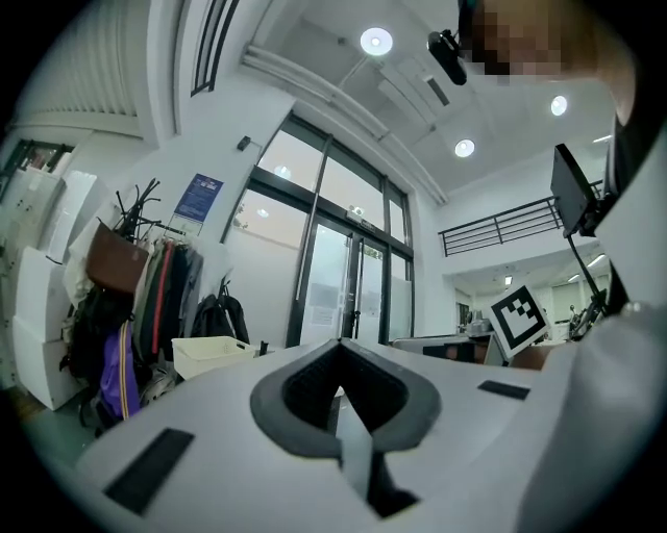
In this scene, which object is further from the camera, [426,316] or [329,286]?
[426,316]

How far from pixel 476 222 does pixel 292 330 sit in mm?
4979

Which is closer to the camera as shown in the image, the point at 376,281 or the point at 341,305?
the point at 341,305

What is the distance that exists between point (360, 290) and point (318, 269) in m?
0.741

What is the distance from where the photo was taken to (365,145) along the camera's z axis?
9.464ft

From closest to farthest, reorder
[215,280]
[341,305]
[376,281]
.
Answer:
[215,280] < [341,305] < [376,281]

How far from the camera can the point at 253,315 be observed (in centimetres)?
151.5

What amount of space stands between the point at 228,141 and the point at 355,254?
227.4 centimetres

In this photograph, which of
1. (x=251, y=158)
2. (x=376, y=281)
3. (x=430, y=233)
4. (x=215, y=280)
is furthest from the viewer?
(x=430, y=233)

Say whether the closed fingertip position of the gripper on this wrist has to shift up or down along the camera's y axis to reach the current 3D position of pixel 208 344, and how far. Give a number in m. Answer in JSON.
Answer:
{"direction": "down", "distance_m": 0.374}

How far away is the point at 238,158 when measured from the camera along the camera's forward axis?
132.9 cm

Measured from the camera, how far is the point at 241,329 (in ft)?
3.227

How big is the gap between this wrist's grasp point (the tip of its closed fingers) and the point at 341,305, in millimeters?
2120

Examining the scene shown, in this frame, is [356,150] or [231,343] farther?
[356,150]

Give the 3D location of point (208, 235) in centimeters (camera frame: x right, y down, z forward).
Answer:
(-107.8, -23.9, 110.7)

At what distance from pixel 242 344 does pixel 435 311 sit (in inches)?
150.33

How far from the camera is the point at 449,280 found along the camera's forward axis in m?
4.198

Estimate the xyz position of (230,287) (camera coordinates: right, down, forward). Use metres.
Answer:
(-1.088, 0.246, 1.434)

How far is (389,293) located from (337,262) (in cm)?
116.6

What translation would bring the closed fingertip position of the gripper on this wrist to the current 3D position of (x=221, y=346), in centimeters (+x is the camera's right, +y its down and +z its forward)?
(-66.8, 42.0, 61.4)

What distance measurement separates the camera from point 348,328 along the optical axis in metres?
2.130

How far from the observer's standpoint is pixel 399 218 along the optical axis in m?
3.724

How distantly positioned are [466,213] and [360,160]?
337.2cm

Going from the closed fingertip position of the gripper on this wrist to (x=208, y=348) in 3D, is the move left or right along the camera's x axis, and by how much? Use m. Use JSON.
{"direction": "left", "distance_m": 0.688}

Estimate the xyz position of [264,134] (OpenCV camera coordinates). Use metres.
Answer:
(-0.919, -1.648, 1.559)

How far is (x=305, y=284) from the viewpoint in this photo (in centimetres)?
188.9

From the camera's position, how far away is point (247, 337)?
1006 mm
